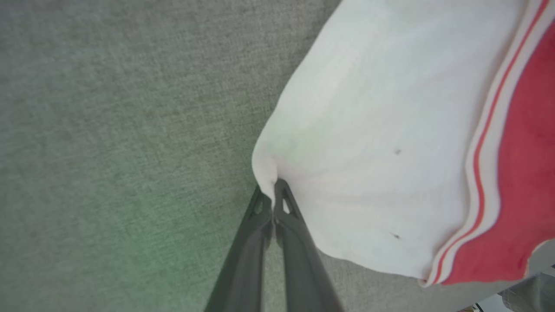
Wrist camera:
**Question:** How far into the scene is pixel (199, 36), counting from the camera? Round it. Spell it out.
**Answer:** seven centimetres

**Question:** Tell me the distance from the camera to pixel (226, 14). Round it. Spell it out.
**Answer:** seven centimetres

**Question:** Given pixel (224, 245) and pixel (95, 33), return the one farther from the camera.
**Answer:** pixel (224, 245)

**Question:** Find the depth of pixel (85, 239). Round it. Spell it out.
**Answer:** nine centimetres

**Question:** For this image, determine the depth of pixel (151, 239). Round it. Spell it out.
**Answer:** nine centimetres

**Question:** Estimate the distance from the camera to pixel (253, 21). Round it. Spell it out.
**Answer:** seven centimetres

**Question:** Judging from the image, how far is pixel (85, 239) from pixel (224, 245)? Round it. Spell it out.
**Answer:** six centimetres

